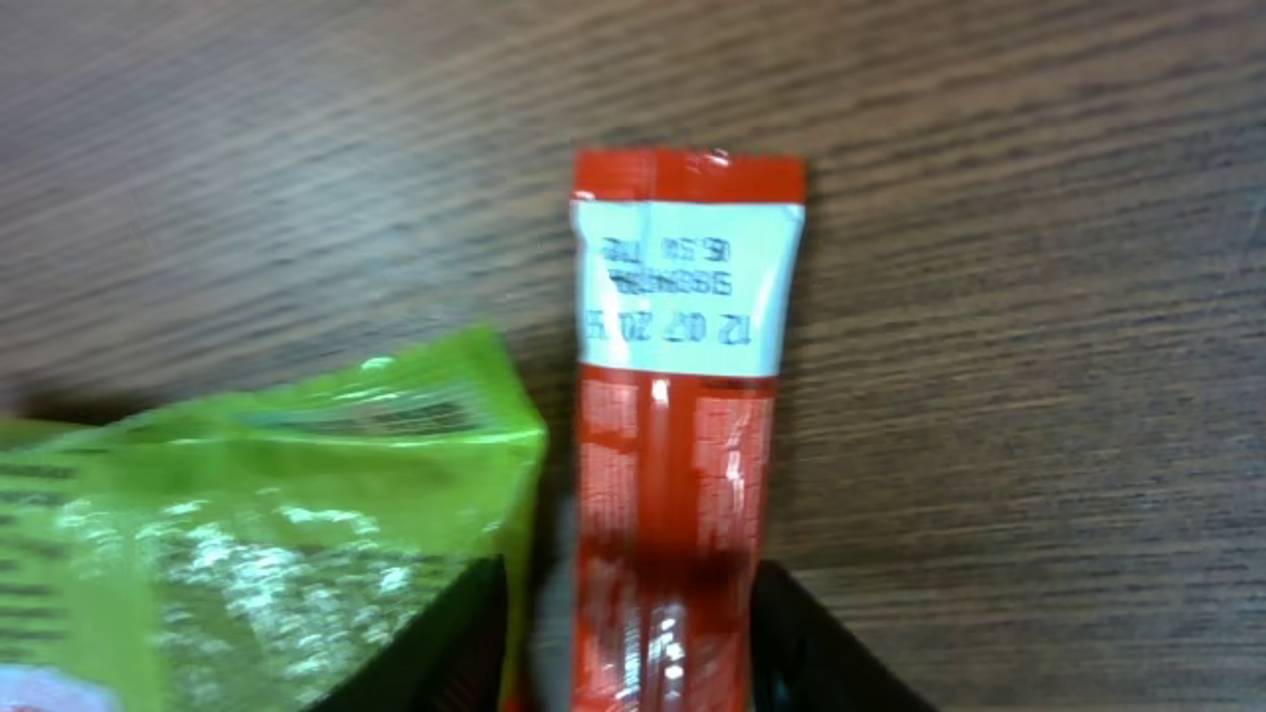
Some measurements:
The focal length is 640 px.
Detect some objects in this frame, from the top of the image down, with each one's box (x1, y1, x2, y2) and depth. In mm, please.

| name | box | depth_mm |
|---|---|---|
| red snack stick packet | [572, 148, 805, 712] | 93 |
| green plastic packet | [0, 326, 546, 712] | 106 |

